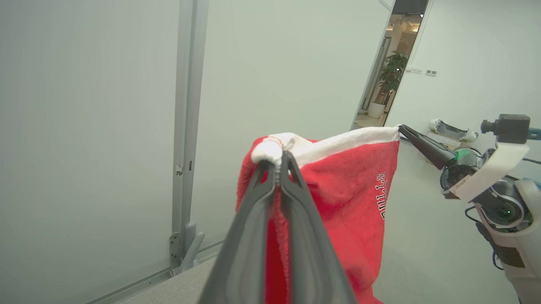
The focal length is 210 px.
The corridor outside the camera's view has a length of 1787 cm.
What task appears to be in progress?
Handling or folding a cloth item
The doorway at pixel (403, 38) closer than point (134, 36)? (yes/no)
No.
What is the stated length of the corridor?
The stated length of the corridor is 1787 cm.
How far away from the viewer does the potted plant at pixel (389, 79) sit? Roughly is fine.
158 inches.
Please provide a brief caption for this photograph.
Two robotic grippers hold up a red and white piece of fabric in a pale-walled room.
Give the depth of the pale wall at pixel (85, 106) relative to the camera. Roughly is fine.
17 inches.
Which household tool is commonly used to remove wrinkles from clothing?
A clothes iron
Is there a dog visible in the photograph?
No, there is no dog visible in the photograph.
